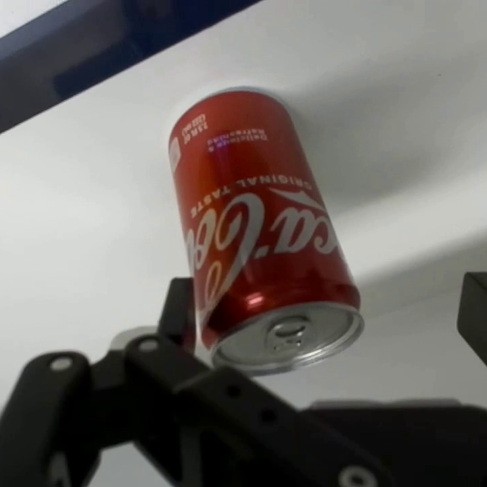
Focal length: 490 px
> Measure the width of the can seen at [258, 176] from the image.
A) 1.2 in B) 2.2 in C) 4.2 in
B
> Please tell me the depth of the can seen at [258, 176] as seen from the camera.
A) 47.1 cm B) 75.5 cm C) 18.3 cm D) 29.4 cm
C
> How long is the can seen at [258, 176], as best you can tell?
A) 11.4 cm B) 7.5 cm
A
